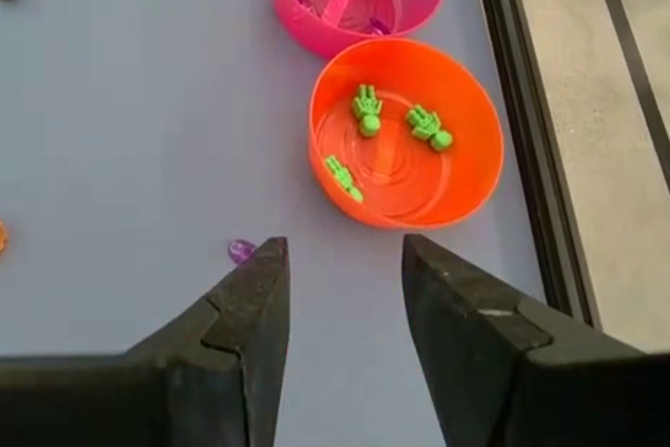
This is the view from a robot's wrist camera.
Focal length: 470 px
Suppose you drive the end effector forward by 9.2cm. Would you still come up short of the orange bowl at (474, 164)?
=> yes
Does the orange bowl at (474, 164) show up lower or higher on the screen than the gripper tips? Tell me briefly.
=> In the shot, the orange bowl at (474, 164) appears higher than the gripper tips.
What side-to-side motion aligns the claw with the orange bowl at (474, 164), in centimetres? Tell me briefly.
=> About 9.8cm right.
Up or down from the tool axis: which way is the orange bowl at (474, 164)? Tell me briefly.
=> Go down.
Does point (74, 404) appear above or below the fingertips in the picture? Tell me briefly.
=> Point (74, 404) appears below the fingertips in the picture.
